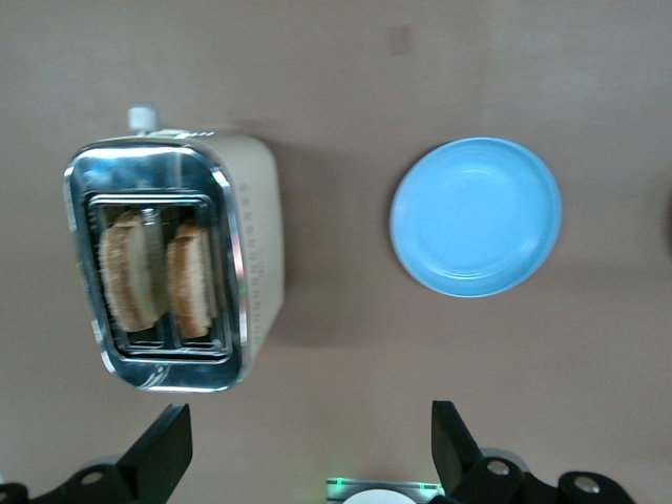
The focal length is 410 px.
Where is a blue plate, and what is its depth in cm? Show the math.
Pixel: (475, 219)
Edge pixels: (391, 217), (560, 217)
Apparent size = 560 − 391 = 169 px
Physical size ≈ 20.3 cm
Distance from the camera = focal length × physical size ÷ apparent size = 410 × 20.3 ÷ 169 = 49.2 cm
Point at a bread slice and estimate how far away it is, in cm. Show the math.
Pixel: (124, 268)
Edge pixels: (115, 221), (139, 330)
Apparent size = √((139 − 115)² + (330 − 221)²) = 112 px
Physical size ≈ 9.5 cm
Distance from the camera = focal length × physical size ÷ apparent size = 410 × 9.5 ÷ 112 = 34.8 cm
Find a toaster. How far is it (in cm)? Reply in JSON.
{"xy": [141, 191], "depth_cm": 34.2}
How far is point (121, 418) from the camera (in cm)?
65.4
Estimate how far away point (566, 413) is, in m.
0.593
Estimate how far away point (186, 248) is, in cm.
33.7
